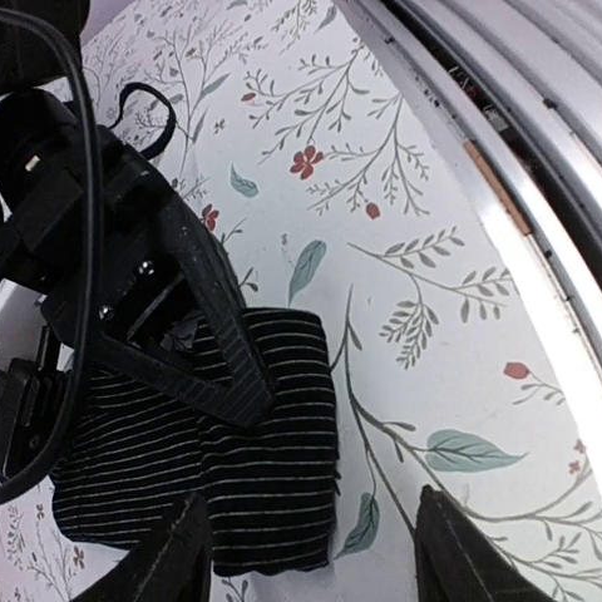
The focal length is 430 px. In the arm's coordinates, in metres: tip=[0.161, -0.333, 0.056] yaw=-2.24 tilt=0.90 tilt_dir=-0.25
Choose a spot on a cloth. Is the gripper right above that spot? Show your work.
Cloth: pixel (143, 450)
Spot straight below the gripper: (383, 489)
Gap right in the image ≈ -0.107 m
Gap up in the image ≈ 0.011 m
Image right, in the arm's axes = (cos(yaw), sin(yaw)) = (cos(-2.24), sin(-2.24)) = (-0.620, -0.784)
Image up, in the arm's axes = (-sin(yaw), cos(yaw)) = (0.784, -0.620)
Move = gap right × image right + gap up × image up = -0.107 × (-0.620, -0.784) + 0.011 × (0.784, -0.620) = (0.075, 0.077) m
Goal = tip + move = (0.161, -0.333) + (0.075, 0.077) = (0.236, -0.256) m
Length of the move = √(0.075² + 0.077²) = 0.107 m
Lined up (within 0.02 m)? 0.107 ≥ 0.02, so no
